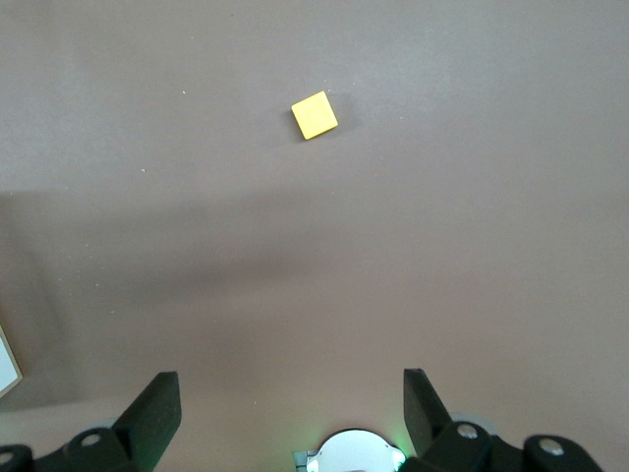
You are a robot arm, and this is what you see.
Q1. How far is the small yellow block displaced vertically from the end effector's aim, in the end effector frame?
A1. 18.8 centimeters up

Q2. how far till the fingertips are even with the small yellow block
A2. 38.2 centimeters

Q3. How far do the fingertips need to slide left or right to match up with the small yellow block?
A3. 0.9 centimeters right

